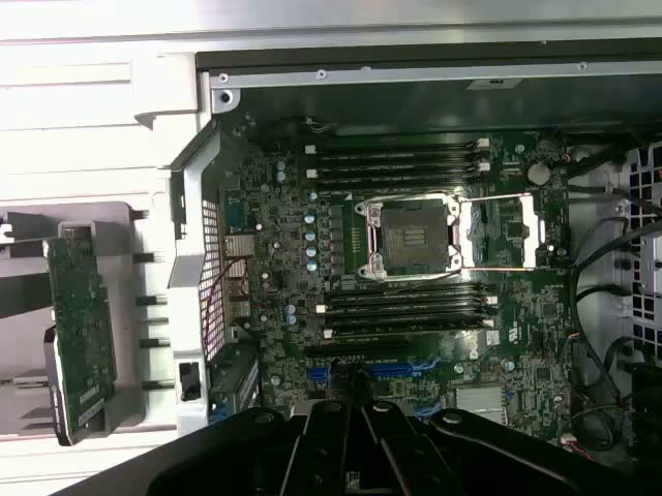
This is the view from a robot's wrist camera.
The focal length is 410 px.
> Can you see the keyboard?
No
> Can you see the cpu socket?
Yes
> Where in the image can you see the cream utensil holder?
Not in the image
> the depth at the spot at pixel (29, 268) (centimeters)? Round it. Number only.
36
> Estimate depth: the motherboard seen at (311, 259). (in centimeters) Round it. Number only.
36
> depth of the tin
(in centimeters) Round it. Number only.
Not in frame
